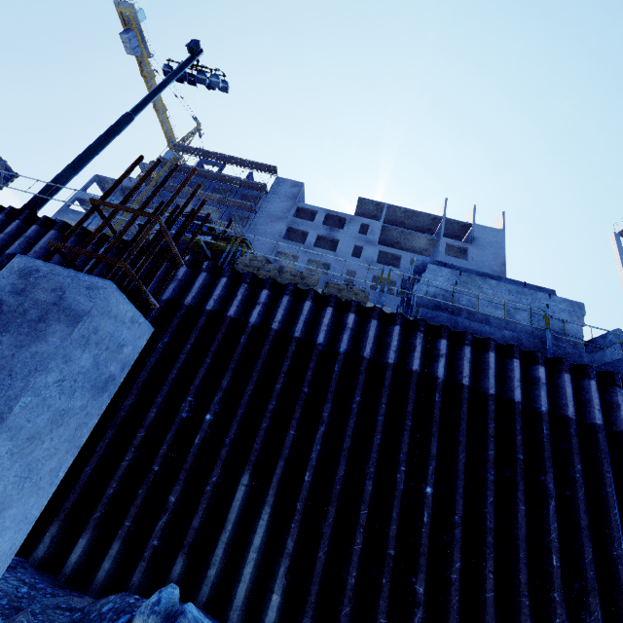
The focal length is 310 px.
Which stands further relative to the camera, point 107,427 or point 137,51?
point 137,51

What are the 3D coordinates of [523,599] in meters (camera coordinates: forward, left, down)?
(4.57, -3.11, 4.22)

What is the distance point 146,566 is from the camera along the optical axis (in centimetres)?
458

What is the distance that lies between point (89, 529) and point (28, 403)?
4859 mm

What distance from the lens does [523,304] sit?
796 cm

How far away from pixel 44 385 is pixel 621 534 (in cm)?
800

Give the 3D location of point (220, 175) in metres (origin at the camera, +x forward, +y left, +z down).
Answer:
(42.44, 12.40, -18.50)

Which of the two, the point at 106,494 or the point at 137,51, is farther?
the point at 137,51

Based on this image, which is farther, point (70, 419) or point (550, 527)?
point (550, 527)

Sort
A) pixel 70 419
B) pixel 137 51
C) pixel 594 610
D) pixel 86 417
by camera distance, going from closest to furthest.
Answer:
pixel 70 419
pixel 86 417
pixel 594 610
pixel 137 51

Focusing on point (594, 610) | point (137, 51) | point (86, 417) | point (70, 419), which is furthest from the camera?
point (137, 51)

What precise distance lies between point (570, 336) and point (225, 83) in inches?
663

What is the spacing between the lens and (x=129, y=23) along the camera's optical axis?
4759 cm

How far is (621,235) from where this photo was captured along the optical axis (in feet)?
120

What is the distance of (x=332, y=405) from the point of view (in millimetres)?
5855

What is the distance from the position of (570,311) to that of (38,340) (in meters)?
10.2

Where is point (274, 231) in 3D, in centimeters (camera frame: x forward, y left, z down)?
(3969, 477, -1023)

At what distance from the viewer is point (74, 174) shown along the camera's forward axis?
990 cm

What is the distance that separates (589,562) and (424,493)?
8.48 feet

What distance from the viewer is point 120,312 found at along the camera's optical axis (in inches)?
73.8

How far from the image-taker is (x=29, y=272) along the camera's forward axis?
1742 millimetres

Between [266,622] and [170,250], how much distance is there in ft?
17.0

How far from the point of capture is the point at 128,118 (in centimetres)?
1130
